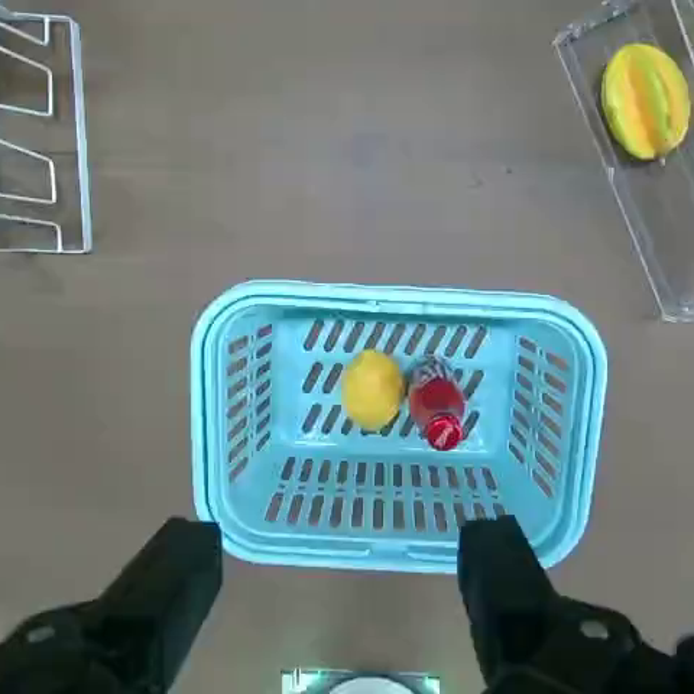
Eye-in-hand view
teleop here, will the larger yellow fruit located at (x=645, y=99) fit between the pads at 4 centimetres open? nope
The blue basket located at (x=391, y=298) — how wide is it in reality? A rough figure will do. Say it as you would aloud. thirty-two centimetres
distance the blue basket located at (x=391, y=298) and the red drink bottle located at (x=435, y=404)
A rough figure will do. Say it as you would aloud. ten centimetres
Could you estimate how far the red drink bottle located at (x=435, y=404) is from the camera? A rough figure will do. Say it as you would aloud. forty-six centimetres
